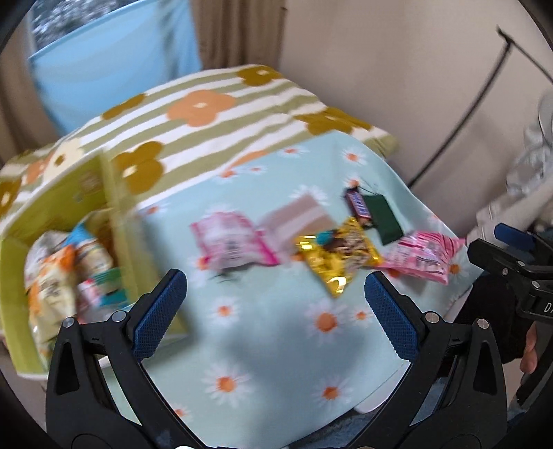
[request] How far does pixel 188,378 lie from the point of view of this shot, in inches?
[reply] Estimated at 7.8 inches.
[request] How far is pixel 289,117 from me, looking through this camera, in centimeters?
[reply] That's 80.0 centimeters.
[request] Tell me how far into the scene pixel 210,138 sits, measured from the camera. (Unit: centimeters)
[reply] Pixel 210,138 sits about 72.3 centimeters away.
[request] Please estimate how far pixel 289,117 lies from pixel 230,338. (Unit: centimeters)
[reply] That's roughly 79.4 centimeters.
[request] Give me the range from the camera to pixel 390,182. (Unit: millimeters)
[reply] That's 383 millimeters.
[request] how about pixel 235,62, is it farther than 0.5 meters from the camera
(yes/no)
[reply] Yes.
